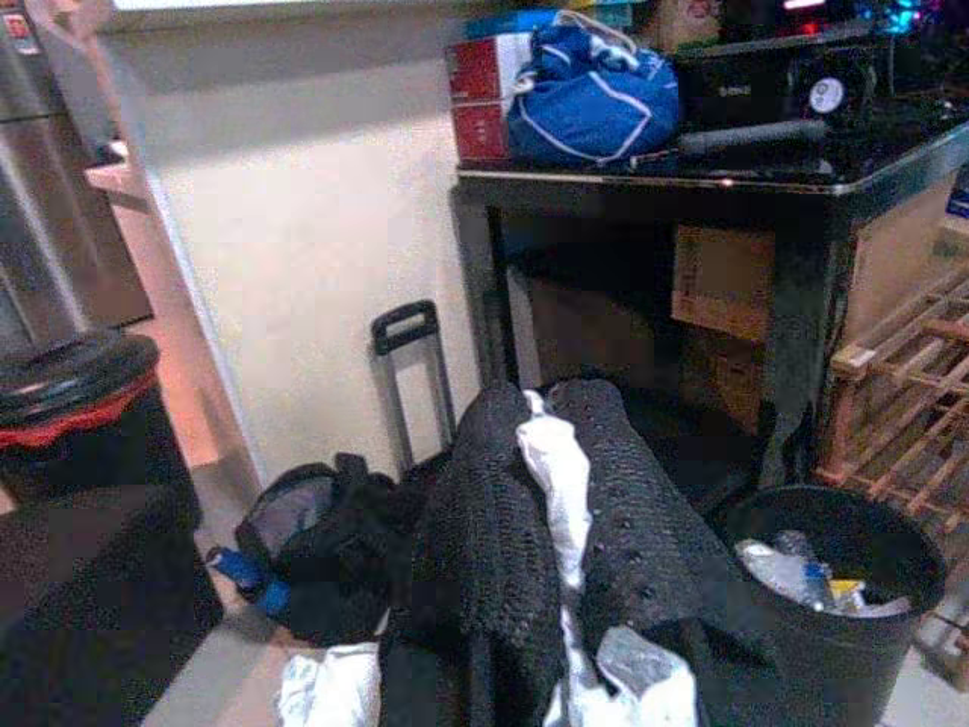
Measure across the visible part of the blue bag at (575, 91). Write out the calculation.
Physical size ≈ 27.0 cm
Edges: (515, 83), (678, 107)
Size in the image = √((678 − 515)² + (107 − 83)²) = 165 px
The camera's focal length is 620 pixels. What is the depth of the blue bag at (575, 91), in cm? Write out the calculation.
Distance from the camera = focal length × physical size / size in the image = 620 × 27.0 / 165 = 101.5 cm
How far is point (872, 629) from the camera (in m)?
0.678
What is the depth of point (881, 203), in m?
0.743
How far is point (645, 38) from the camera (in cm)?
127.9
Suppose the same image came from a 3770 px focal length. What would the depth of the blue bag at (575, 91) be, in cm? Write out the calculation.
Distance from the camera = focal length × physical size / size in the image = 3770 × 27.0 / 165 = 616.9 cm
